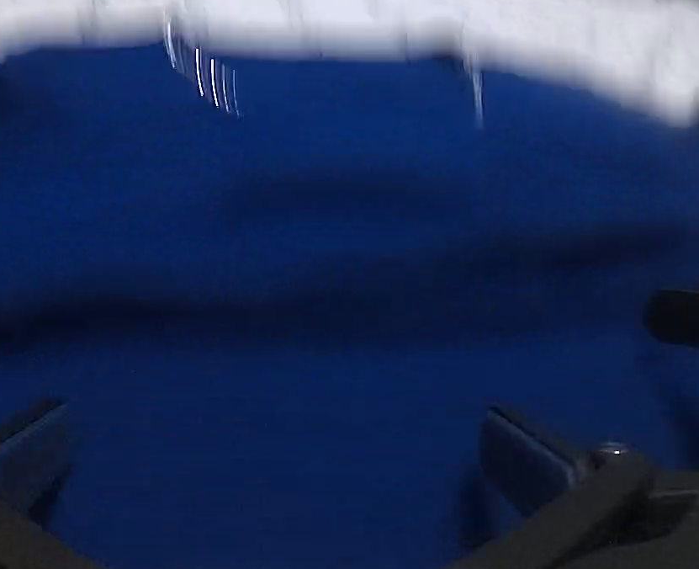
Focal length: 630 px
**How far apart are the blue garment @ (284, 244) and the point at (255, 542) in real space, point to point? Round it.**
Close to 10cm.

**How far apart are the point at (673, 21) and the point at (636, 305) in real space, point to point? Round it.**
Close to 56cm.

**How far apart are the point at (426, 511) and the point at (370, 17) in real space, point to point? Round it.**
Close to 35cm.

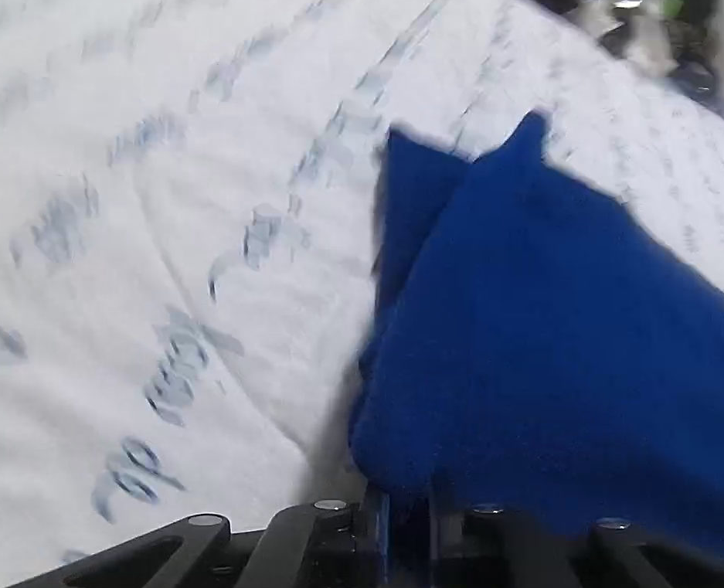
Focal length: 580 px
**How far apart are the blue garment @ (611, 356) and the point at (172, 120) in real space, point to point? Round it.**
Close to 22cm.

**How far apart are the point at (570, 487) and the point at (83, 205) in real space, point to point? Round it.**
Close to 20cm.

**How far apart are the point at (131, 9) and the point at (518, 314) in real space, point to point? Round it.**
Close to 27cm.

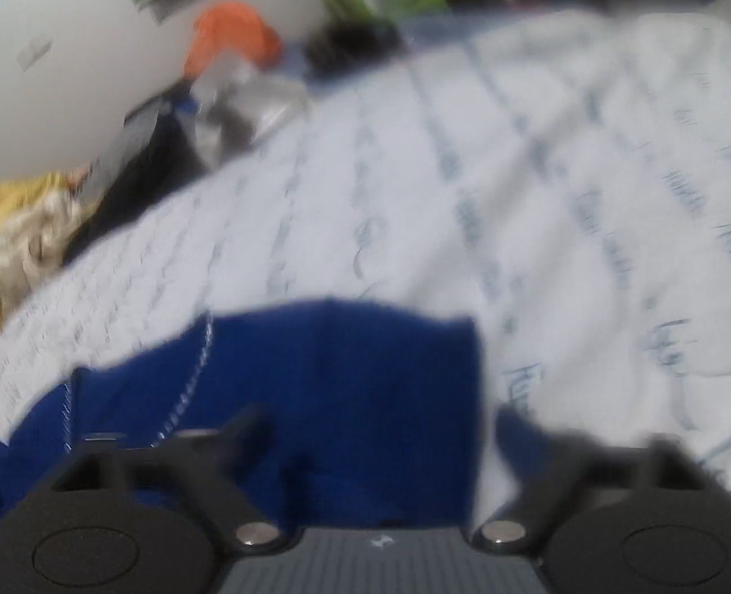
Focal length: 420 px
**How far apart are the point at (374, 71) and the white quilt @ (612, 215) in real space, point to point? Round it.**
Close to 42cm.

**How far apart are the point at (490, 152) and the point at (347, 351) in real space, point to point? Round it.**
Close to 18cm.

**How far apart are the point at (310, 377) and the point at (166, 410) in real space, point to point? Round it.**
Close to 11cm.

